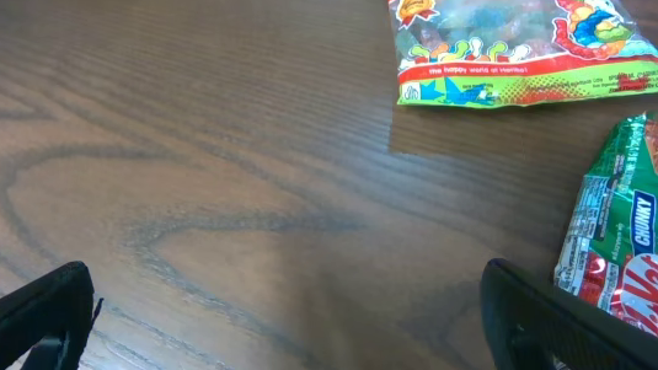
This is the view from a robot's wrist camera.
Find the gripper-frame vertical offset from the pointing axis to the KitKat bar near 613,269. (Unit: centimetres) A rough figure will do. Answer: Down by 4 centimetres.
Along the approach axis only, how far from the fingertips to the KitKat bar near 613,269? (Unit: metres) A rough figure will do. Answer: 0.05 metres.
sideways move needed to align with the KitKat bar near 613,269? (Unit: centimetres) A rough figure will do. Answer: Right by 13 centimetres.
